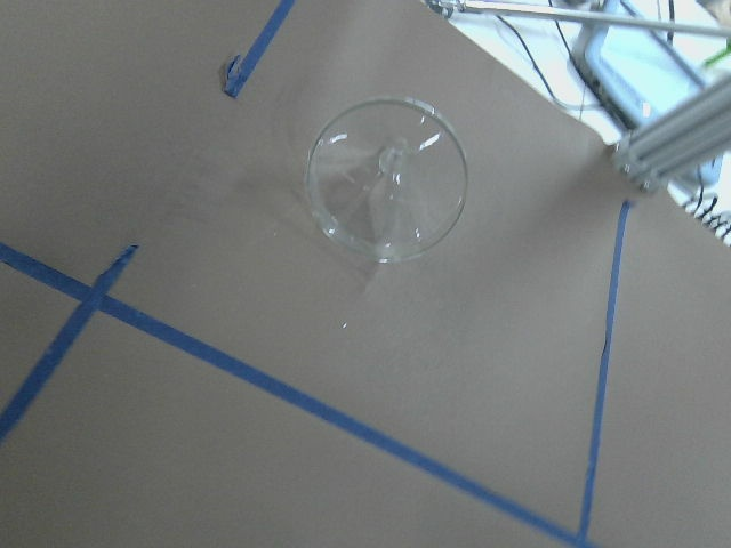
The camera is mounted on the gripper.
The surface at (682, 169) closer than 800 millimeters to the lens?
yes
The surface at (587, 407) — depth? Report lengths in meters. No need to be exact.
It's 0.46 meters away.
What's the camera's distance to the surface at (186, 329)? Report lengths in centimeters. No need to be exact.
Its depth is about 33 centimeters.
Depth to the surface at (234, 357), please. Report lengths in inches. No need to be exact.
Somewhere near 13 inches.
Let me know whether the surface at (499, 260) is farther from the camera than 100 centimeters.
no
